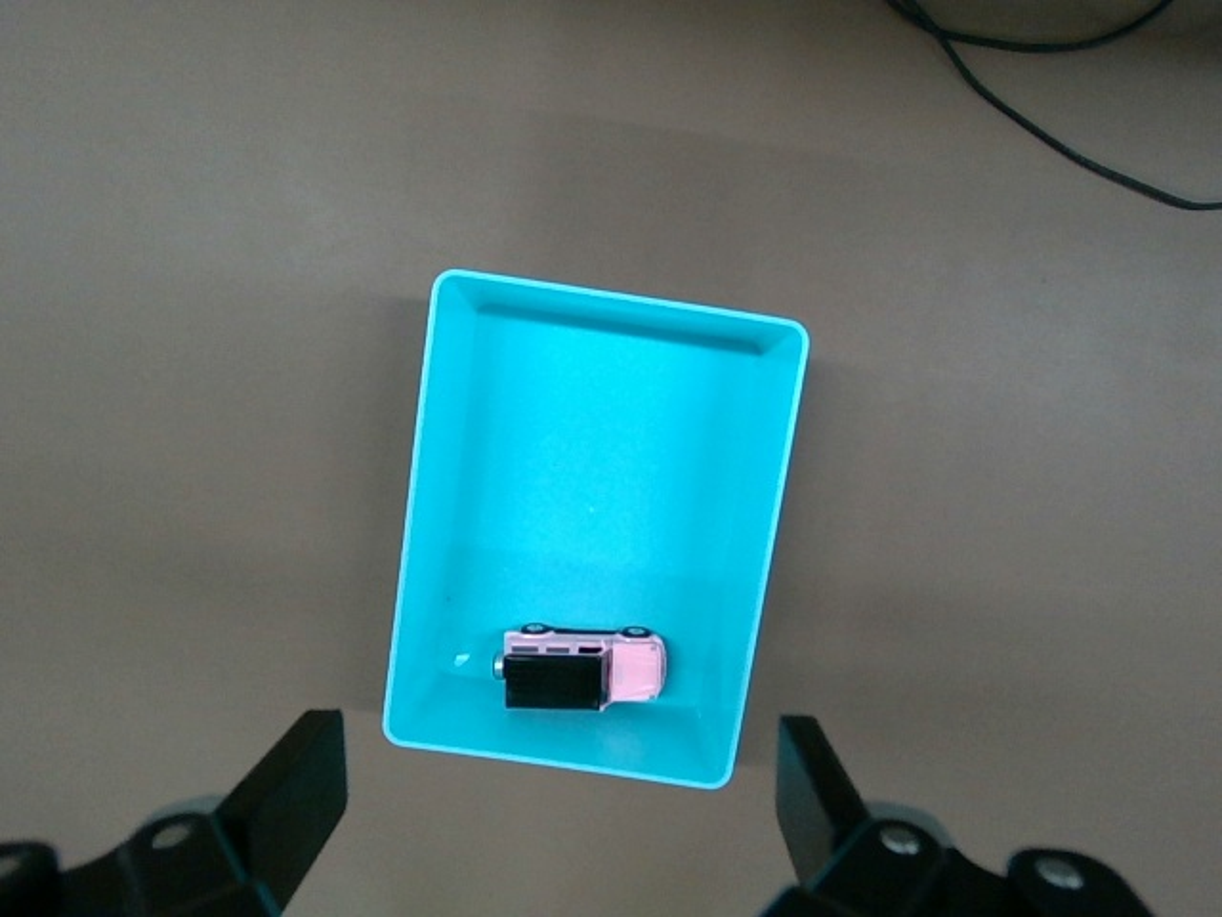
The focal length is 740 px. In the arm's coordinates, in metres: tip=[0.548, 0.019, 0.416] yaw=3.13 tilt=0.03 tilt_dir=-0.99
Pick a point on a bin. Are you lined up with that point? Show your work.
Bin: pixel (594, 459)
Spot straight below the gripper: (605, 488)
Error right in the image ≈ -0.008 m
Error up in the image ≈ 0.023 m
Image right, in the arm's axes = (cos(yaw), sin(yaw)) = (cos(3.13), sin(3.13)) = (-1.000, 0.012)
Image up, in the arm's axes = (-sin(yaw), cos(yaw)) = (-0.012, -1.000)
Move = error right × image right + error up × image up = -0.008 × (-1.000, 0.012) + 0.023 × (-0.012, -1.000) = (0.008, -0.023) m
Goal = tip + move = (0.548, 0.019) + (0.008, -0.023) = (0.556, -0.004) m
Length of the move = √(0.008² + (-0.023)²) = 0.024 m
Lined up (within 0.02 m)? 0.024 ≥ 0.02, so no
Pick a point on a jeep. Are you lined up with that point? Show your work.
Jeep: pixel (583, 671)
Spot straight below the gripper: (605, 488)
Error right in the image ≈ -0.017 m
Error up in the image ≈ -0.130 m
Image right, in the arm's axes = (cos(yaw), sin(yaw)) = (cos(3.13), sin(3.13)) = (-1.000, 0.012)
Image up, in the arm's axes = (-sin(yaw), cos(yaw)) = (-0.012, -1.000)
Move = error right × image right + error up × image up = -0.017 × (-1.000, 0.012) + (-0.130) × (-0.012, -1.000) = (0.019, 0.130) m
Goal = tip + move = (0.548, 0.019) + (0.019, 0.130) = (0.567, 0.149) m
Length of the move = √(0.019² + 0.130²) = 0.131 m
Lined up (within 0.02 m)? 0.131 ≥ 0.02, so no
